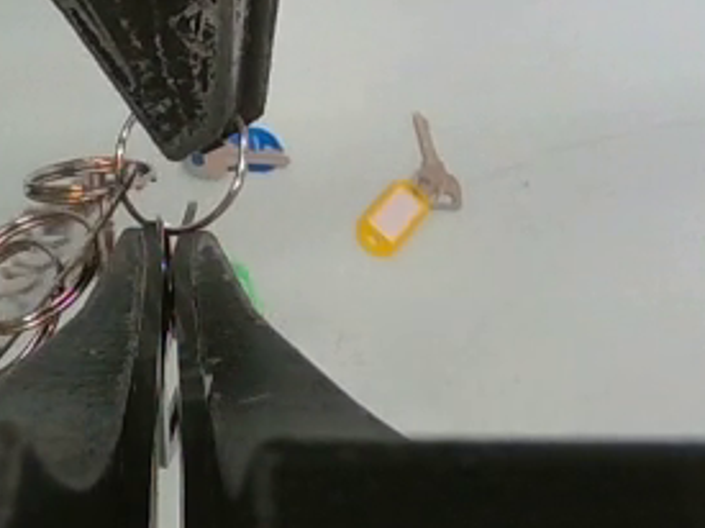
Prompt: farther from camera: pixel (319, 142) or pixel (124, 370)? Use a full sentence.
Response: Of pixel (319, 142) and pixel (124, 370), the one farther from the camera is pixel (319, 142).

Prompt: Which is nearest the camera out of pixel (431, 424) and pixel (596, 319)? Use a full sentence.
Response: Comparing pixel (431, 424) and pixel (596, 319), the smaller distance from the camera belongs to pixel (431, 424).

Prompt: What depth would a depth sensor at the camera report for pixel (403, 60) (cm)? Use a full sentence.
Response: Along the camera's viewing axis, pixel (403, 60) is 53.0cm out.

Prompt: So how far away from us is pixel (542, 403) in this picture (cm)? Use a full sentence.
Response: The range from the camera to pixel (542, 403) is 48.6cm.

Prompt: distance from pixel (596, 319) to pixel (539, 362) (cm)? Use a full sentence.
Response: From pixel (596, 319) to pixel (539, 362) it is 4.8cm.

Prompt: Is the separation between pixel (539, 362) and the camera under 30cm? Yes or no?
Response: no

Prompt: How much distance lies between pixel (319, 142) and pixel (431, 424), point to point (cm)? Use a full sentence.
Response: A straight line from pixel (319, 142) to pixel (431, 424) would be 13.7cm long.

